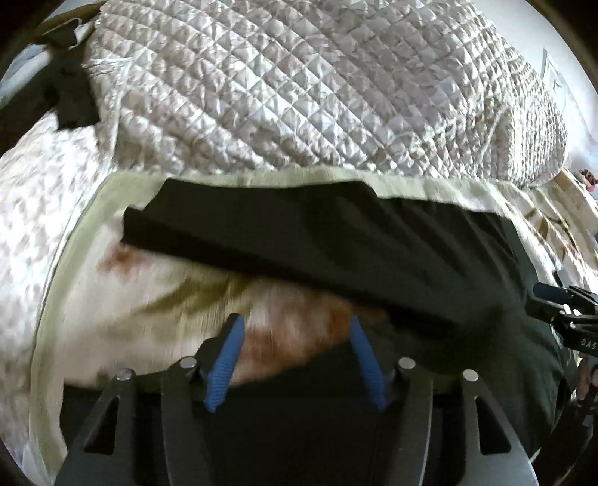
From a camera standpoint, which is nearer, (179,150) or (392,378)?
(392,378)

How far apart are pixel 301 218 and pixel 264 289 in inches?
3.50

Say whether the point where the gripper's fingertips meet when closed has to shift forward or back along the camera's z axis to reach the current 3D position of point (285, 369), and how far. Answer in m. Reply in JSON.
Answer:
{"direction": "forward", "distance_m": 0.027}

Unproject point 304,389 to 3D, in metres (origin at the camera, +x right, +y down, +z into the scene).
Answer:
(0.007, 0.094, 0.143)

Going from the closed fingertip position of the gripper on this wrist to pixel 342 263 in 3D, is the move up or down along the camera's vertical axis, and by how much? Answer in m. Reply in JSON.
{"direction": "up", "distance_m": 0.029}

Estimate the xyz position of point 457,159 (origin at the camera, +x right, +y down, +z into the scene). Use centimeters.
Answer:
(38.2, -22.9, 40.4)

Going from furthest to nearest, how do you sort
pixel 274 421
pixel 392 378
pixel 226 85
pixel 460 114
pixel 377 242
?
pixel 460 114
pixel 226 85
pixel 377 242
pixel 274 421
pixel 392 378

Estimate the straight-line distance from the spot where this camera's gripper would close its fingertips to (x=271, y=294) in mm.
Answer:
75

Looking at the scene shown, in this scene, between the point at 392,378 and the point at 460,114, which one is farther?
the point at 460,114

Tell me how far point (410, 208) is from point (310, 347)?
23.0 centimetres

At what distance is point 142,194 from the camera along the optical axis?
0.27m

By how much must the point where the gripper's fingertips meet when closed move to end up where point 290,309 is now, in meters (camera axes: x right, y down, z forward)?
(-0.003, 0.011, 0.064)

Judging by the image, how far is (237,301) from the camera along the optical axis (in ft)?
0.64

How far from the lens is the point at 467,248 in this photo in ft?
0.80

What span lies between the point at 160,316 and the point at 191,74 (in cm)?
33.5

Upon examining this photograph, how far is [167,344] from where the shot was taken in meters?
0.16

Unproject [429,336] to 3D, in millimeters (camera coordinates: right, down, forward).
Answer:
(115, 69, 165)

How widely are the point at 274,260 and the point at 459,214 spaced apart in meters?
0.28

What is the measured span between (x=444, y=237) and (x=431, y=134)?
232mm

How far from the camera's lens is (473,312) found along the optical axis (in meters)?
0.18

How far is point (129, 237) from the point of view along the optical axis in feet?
0.69

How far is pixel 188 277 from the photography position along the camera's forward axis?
0.20 m

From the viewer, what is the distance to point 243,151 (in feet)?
1.09

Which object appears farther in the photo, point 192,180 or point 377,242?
point 192,180

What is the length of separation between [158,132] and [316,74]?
10.56 inches

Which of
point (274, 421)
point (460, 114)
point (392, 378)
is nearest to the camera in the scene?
point (392, 378)

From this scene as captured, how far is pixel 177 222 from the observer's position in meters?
0.21
